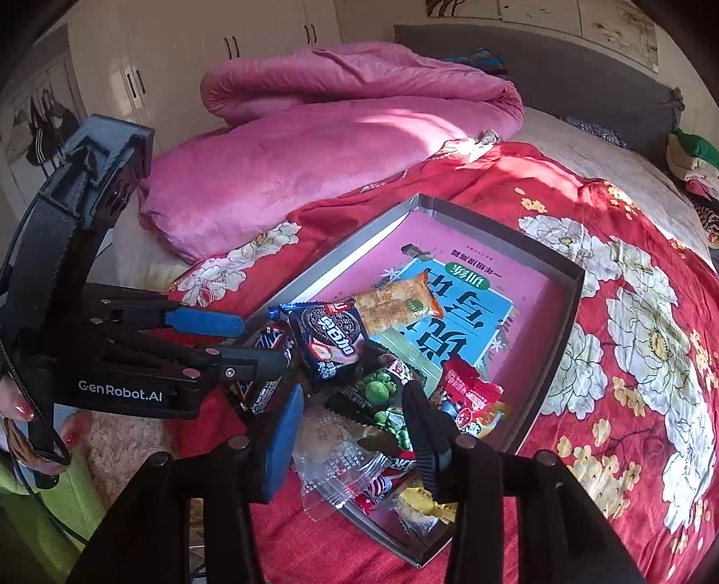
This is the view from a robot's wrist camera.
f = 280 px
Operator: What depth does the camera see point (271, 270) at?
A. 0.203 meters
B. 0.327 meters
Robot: B
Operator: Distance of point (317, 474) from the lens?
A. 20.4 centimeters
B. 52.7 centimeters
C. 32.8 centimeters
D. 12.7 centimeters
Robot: D
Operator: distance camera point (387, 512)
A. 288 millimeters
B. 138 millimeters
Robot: B
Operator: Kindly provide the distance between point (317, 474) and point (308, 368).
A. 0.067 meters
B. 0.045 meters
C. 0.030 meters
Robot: A
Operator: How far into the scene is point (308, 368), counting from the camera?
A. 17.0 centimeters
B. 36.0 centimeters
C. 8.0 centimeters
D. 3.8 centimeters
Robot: A
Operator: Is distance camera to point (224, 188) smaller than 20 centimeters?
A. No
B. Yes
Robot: A
